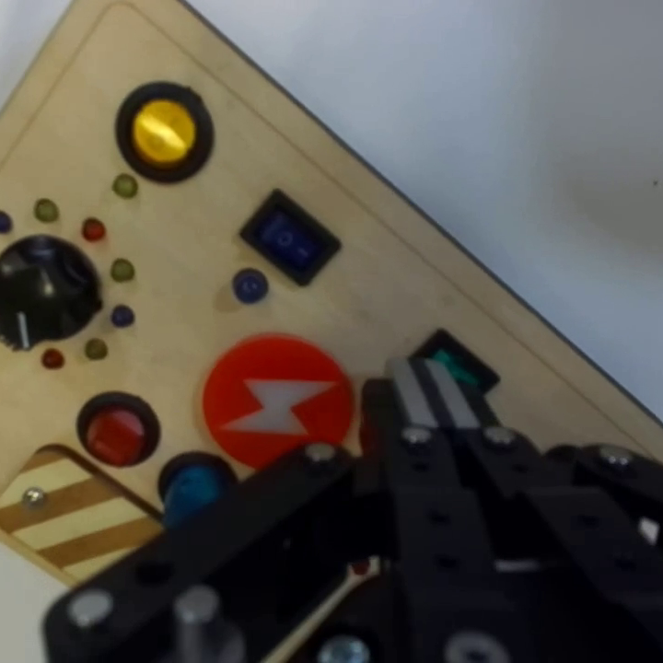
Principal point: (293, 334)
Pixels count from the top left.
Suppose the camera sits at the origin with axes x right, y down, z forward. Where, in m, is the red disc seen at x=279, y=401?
(-0.003, 0.018, 0.174)
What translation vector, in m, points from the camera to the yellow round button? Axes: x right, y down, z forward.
(-0.029, -0.047, 0.153)
